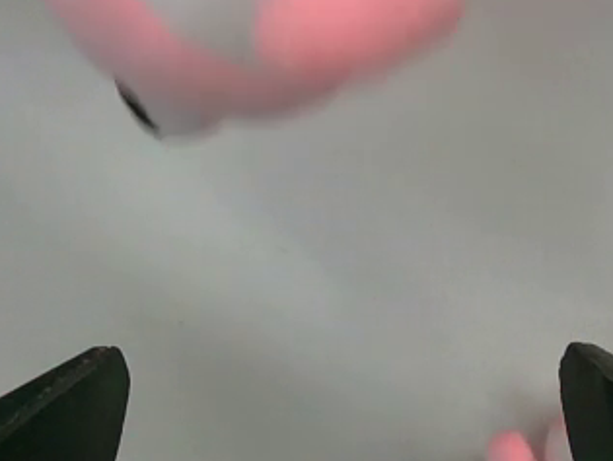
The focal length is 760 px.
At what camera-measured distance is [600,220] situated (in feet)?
1.52

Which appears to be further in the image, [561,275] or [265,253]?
[265,253]

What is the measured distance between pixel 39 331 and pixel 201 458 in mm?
158

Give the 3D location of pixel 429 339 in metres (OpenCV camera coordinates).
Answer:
(0.077, 0.069, 0.473)

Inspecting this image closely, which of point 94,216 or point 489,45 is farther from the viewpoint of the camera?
point 94,216

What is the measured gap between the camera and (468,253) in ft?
1.58

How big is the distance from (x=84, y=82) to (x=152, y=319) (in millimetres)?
203

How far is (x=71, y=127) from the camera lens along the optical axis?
1.959 ft

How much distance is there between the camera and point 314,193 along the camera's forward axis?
1.716ft

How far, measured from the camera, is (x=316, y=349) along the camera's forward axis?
493 millimetres

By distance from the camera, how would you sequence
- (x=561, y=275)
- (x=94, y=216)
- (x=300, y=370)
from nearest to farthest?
(x=561, y=275) < (x=300, y=370) < (x=94, y=216)

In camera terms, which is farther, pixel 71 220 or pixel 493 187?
pixel 71 220

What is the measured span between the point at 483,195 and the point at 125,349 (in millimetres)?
266

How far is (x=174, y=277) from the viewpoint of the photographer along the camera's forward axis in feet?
1.76

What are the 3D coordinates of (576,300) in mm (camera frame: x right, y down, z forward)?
(164, 43, 453)

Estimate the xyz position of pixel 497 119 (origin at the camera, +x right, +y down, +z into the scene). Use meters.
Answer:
(0.125, -0.073, 0.499)

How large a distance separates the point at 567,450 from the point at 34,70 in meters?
0.49

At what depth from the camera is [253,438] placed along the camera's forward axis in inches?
19.23

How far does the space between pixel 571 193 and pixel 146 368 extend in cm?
30.4

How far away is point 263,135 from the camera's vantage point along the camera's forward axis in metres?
0.55

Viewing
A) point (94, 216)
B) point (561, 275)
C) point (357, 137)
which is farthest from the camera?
point (94, 216)

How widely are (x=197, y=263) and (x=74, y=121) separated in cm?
16.2

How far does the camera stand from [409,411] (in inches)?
18.28
